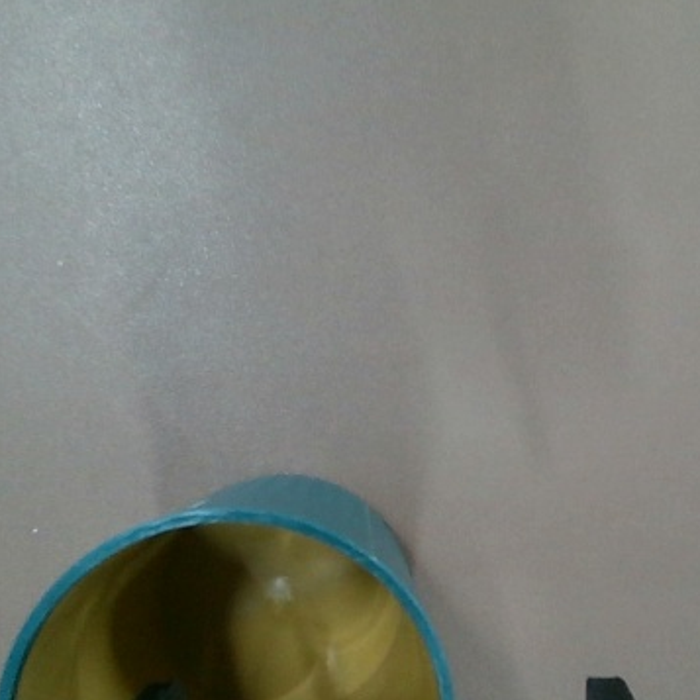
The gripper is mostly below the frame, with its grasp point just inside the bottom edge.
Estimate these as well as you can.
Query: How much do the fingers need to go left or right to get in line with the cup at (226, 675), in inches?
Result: 2 in left
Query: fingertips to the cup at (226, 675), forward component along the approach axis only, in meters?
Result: 0.05 m
